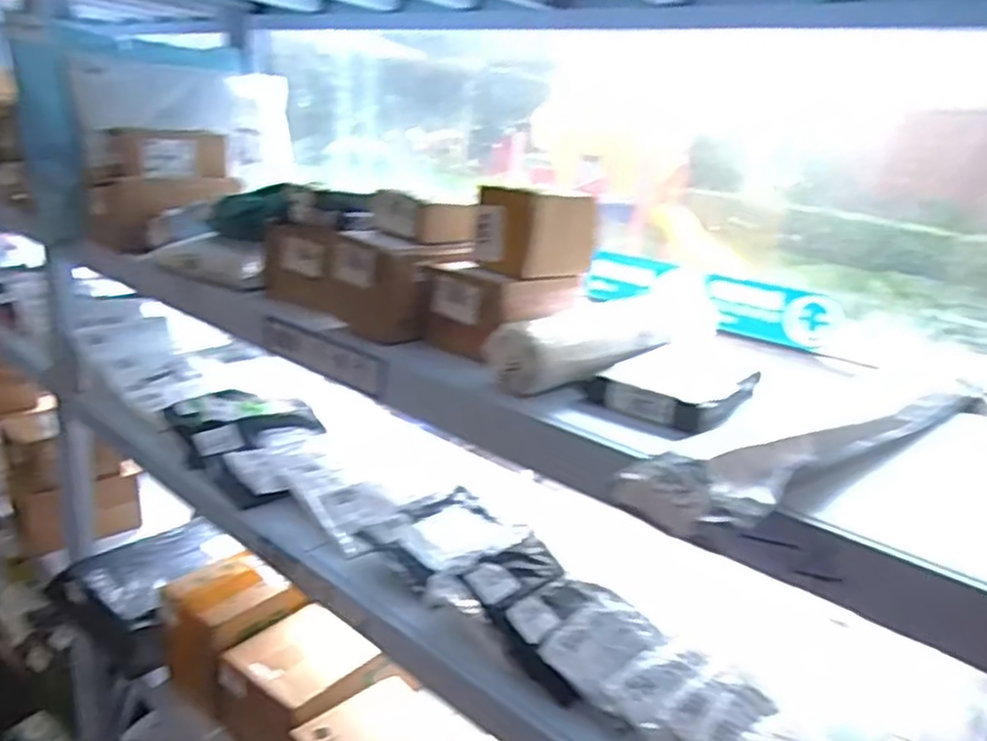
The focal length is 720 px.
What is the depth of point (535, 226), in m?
0.748
